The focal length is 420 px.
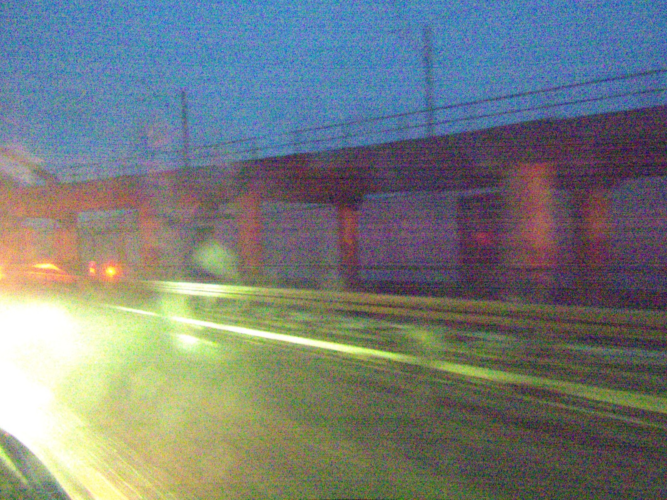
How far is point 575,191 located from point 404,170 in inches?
275

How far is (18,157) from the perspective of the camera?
136 feet

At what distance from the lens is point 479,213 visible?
27261mm

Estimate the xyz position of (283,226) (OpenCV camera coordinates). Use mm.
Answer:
(-4945, -2333, 41749)

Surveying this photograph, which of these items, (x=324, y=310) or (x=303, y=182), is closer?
(x=324, y=310)

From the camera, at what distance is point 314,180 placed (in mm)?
19059

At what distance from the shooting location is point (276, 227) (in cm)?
4254

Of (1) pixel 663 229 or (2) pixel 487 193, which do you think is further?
(2) pixel 487 193

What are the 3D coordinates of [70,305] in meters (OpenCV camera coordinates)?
(-8.69, 1.78, 14.20)

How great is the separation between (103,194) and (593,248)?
26.9 m

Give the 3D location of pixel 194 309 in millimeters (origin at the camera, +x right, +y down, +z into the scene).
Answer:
(-3513, 1456, 10710)

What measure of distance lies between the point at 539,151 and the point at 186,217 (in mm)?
51595

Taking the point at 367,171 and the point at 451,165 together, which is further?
the point at 367,171

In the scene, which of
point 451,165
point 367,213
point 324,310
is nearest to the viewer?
point 324,310

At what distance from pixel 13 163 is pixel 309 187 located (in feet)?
122

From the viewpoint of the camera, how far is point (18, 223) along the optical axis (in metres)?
31.6

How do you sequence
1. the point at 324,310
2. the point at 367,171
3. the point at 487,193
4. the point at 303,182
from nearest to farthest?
1. the point at 324,310
2. the point at 367,171
3. the point at 303,182
4. the point at 487,193

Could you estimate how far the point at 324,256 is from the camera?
1485 inches

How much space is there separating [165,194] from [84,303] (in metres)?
11.6

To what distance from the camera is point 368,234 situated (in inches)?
1339

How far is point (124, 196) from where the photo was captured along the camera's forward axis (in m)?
26.2

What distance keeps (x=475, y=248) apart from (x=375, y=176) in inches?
714

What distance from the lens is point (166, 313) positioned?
420 inches
